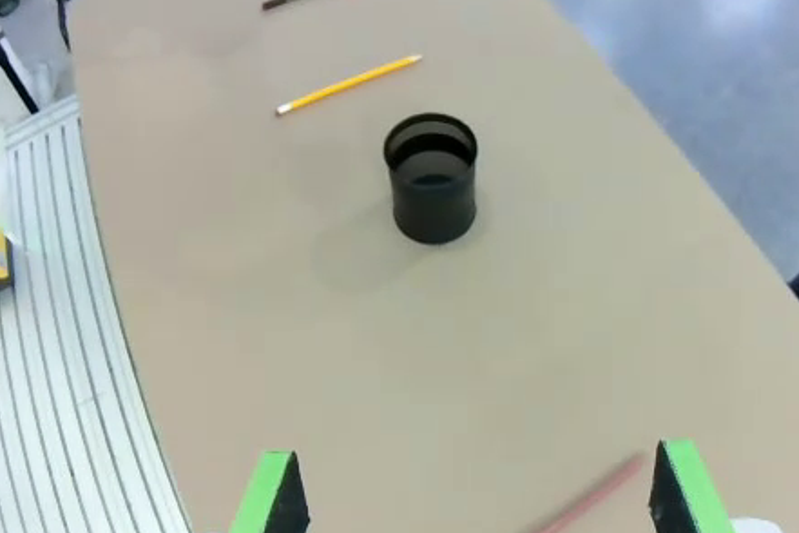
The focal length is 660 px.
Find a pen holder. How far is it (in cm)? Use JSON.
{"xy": [428, 151], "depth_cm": 62.1}
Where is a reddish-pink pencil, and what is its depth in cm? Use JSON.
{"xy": [631, 466], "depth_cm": 53.3}
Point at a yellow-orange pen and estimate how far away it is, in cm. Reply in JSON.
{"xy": [408, 60], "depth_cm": 74.2}
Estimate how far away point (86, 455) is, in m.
0.661
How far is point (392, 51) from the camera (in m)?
0.752
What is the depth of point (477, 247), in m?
0.631
